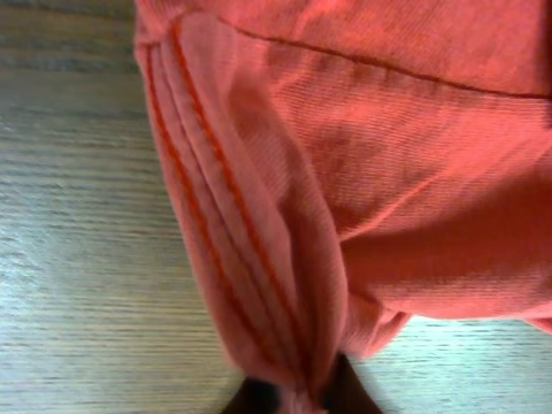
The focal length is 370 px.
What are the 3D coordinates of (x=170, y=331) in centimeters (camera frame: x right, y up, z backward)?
(-3.3, -3.9, -12.0)

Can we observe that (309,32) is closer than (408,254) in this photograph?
Yes

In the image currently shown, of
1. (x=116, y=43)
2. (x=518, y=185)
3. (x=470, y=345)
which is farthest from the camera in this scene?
(x=470, y=345)

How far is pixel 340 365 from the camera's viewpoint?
0.07 meters

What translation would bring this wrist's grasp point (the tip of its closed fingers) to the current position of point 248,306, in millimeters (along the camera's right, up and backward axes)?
(-14, 9, 1)

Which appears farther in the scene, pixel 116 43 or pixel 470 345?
pixel 470 345

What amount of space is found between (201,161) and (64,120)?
3.4cm

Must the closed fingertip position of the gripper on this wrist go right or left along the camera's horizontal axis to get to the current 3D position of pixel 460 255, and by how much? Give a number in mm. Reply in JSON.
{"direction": "right", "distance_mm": 48}

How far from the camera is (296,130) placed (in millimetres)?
93

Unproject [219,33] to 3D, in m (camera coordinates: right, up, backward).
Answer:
(-0.012, 0.038, -0.083)

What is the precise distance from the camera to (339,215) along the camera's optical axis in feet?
0.34

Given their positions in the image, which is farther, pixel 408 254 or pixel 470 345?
pixel 470 345

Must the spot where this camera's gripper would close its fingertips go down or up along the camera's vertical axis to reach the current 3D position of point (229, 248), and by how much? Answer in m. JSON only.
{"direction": "up", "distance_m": 0.024}

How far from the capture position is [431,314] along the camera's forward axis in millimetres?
114

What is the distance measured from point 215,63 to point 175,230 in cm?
4.6

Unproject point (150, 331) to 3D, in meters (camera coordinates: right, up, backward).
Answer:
(-0.039, -0.039, -0.119)

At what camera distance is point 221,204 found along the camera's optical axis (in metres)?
0.09

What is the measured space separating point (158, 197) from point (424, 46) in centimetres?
7.7

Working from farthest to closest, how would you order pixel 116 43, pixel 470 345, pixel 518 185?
pixel 470 345, pixel 518 185, pixel 116 43

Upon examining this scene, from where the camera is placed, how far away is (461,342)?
0.13m

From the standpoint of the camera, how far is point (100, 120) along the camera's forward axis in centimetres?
9.1

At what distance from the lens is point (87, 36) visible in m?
0.08

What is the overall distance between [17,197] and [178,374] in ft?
0.24

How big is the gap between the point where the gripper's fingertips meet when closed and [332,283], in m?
0.02

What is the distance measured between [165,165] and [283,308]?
45mm

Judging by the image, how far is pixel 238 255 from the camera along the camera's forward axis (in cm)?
9.1

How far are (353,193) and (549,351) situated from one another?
0.12 m
